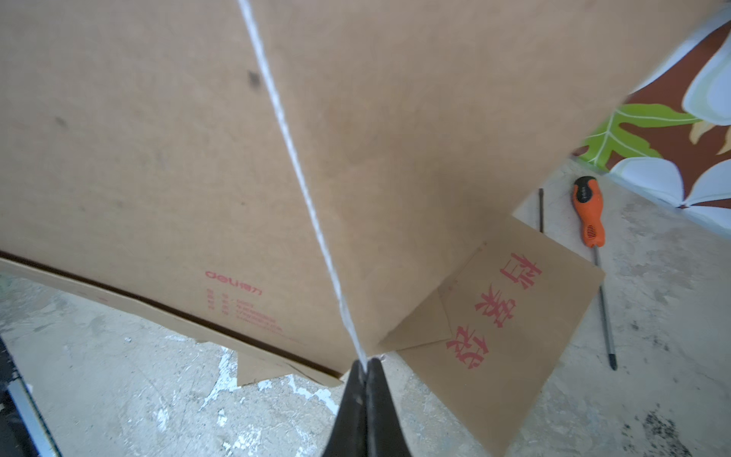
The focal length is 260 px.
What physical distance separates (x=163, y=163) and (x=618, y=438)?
0.431m

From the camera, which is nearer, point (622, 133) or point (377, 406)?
point (377, 406)

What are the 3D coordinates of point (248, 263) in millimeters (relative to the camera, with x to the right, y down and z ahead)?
(-43, 13, 97)

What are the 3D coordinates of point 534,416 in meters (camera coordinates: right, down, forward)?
(0.179, 0.184, 0.268)

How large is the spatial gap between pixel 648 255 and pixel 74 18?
22.55 inches

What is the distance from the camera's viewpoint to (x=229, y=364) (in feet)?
0.916

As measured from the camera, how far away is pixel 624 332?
1.035 ft

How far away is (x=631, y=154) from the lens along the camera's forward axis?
1.425ft

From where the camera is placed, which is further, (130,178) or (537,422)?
(537,422)

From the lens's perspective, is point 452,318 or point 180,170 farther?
point 452,318

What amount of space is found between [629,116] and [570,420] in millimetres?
430

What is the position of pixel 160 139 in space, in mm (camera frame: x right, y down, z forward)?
(-51, -21, 64)

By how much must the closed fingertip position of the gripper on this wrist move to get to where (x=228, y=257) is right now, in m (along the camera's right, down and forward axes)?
(-0.052, -0.040, 0.002)

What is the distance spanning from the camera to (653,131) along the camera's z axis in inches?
15.70

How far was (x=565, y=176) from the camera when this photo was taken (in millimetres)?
433

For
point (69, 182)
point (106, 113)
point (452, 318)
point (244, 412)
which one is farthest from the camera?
point (452, 318)

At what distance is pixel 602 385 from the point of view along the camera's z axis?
0.286 m

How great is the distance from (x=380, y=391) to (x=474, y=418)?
251mm

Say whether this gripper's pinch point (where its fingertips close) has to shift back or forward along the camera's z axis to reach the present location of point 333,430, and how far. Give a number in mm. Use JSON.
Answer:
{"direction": "back", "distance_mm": 31}

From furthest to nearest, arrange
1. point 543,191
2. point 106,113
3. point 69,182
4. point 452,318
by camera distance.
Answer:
point 543,191 > point 452,318 > point 69,182 > point 106,113

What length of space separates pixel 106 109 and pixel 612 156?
25.32 inches

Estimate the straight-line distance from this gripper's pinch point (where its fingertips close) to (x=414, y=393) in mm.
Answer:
217

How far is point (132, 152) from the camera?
69 millimetres

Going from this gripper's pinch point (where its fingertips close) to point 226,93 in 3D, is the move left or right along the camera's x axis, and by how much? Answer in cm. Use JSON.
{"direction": "left", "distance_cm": 2.9}

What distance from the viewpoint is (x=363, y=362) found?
9.0cm

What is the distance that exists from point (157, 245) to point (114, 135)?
5.0 centimetres

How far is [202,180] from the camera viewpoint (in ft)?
0.230
